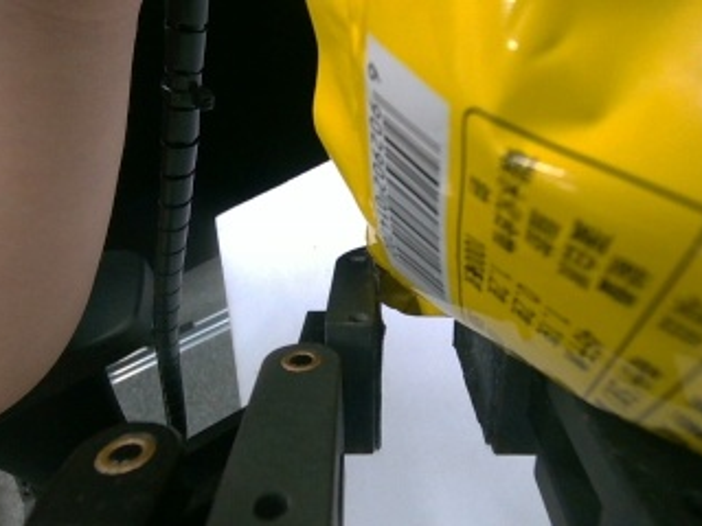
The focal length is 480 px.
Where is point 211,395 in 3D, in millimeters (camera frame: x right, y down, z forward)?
(-326, 313, 1142)

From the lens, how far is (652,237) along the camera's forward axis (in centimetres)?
4.1

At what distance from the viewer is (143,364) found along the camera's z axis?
50.52 inches

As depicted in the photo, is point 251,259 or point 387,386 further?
point 251,259

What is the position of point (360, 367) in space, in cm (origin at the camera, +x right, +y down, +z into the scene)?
(0.2, 1.8, 8.3)

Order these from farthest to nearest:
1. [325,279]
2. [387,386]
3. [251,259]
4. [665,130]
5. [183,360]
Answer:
[183,360], [251,259], [325,279], [387,386], [665,130]

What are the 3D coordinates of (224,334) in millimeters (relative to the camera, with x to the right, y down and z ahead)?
(-326, 186, 1260)

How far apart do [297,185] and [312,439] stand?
34.6cm

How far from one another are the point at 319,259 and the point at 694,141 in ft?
0.954

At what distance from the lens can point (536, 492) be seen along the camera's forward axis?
18.5cm

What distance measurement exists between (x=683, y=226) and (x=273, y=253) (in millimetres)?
318

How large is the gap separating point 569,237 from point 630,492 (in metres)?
0.030

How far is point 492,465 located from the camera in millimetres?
198

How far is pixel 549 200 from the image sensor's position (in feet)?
0.151

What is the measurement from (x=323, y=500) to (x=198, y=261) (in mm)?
1323

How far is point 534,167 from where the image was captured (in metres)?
0.046

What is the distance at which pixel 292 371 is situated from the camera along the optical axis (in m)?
0.071

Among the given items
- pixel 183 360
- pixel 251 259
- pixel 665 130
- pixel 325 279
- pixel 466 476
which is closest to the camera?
pixel 665 130

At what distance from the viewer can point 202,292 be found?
140.2 centimetres

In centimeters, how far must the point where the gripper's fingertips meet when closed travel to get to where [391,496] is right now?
13.2

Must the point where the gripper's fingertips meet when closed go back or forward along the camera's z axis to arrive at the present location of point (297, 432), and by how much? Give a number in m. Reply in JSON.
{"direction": "back", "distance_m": 0.051}

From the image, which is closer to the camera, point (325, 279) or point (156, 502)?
point (156, 502)

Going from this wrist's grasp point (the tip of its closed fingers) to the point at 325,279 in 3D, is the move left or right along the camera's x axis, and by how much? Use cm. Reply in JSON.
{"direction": "left", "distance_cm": 3.2}

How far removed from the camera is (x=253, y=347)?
0.966 ft

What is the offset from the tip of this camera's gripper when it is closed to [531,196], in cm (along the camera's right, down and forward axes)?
(0.2, -1.5, -6.4)

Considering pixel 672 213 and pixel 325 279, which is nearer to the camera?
pixel 672 213
